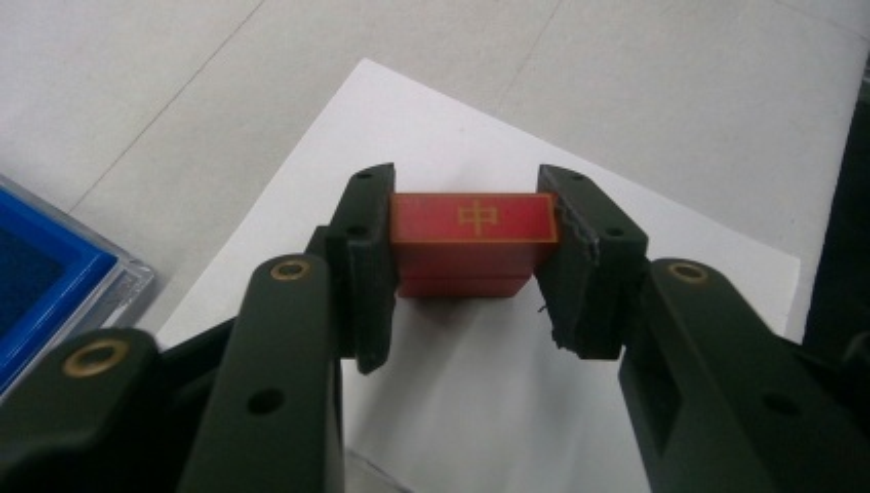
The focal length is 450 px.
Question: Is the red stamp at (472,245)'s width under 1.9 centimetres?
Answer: No.

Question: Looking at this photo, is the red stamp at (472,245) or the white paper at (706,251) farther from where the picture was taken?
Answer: white paper

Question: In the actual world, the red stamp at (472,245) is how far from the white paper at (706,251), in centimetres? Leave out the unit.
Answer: 8.3

